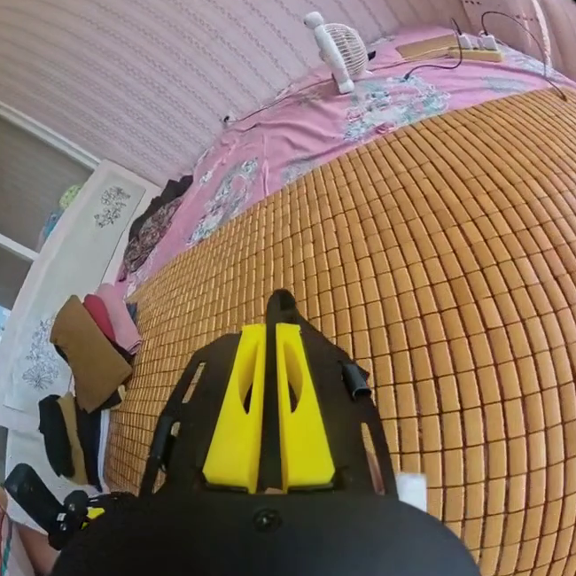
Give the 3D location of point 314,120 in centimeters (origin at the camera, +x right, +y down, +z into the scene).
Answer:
(9.4, -55.7, 73.4)

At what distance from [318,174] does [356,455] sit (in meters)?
0.60

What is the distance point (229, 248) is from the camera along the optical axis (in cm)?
63.8

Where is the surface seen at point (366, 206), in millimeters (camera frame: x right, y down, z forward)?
(139, -147, 425)

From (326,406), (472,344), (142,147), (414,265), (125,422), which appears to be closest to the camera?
(326,406)

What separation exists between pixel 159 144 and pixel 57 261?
1.06 meters

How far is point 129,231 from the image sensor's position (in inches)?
52.81

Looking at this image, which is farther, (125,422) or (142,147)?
(142,147)

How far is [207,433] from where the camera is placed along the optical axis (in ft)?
0.20

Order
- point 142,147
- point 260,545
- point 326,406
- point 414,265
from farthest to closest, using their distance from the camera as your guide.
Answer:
point 142,147 > point 414,265 > point 326,406 > point 260,545

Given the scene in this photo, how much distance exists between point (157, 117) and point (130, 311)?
1.40 metres

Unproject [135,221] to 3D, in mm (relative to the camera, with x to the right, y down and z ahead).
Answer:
(-930, -444, 1347)

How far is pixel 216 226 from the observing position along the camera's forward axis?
0.77 metres

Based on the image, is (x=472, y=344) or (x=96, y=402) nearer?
(x=472, y=344)

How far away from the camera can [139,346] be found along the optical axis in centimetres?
70.9

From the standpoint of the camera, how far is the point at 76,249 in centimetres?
118.5

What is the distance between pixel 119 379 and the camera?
0.61 metres

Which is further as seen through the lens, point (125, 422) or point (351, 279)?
point (125, 422)

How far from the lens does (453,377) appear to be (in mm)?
227

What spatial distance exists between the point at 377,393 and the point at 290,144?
2.457ft

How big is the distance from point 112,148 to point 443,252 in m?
2.17

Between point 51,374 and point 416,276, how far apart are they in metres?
1.52

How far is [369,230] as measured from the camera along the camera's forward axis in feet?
1.30
